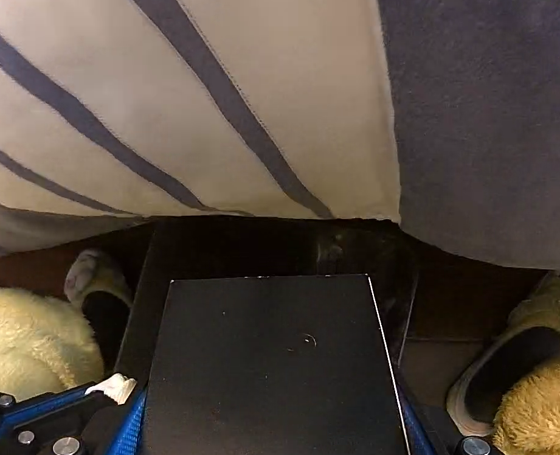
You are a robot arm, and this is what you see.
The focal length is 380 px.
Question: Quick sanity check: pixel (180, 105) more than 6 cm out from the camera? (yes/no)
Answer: Yes.

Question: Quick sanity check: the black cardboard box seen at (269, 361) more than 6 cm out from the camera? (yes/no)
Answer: Yes.

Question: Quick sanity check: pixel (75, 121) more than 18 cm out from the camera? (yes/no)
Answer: No.

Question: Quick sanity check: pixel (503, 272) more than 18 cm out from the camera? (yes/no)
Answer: Yes.

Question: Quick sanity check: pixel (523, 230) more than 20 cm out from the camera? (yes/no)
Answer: No.

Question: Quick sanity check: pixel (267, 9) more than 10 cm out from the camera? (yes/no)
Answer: No.

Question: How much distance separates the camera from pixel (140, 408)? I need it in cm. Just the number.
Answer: 8.5

